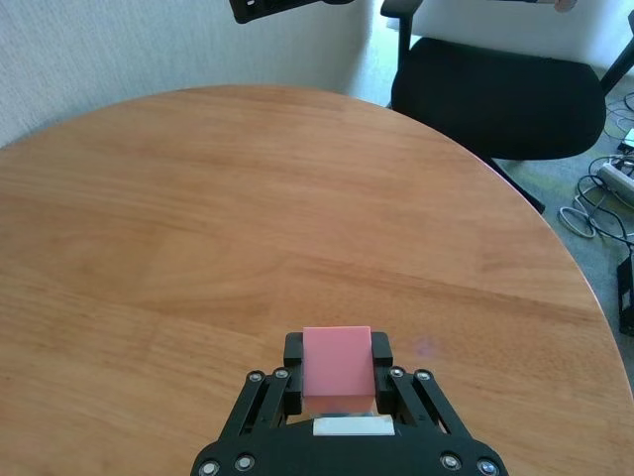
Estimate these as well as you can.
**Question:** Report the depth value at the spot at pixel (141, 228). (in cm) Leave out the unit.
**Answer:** 33.5

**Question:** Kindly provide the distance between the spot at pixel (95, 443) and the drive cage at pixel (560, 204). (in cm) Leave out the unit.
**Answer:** No drive cage in this image

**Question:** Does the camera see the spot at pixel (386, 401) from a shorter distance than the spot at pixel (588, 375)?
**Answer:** Yes

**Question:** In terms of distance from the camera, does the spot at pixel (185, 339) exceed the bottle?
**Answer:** Bottle not visible

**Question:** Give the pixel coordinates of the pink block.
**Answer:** (338, 376)

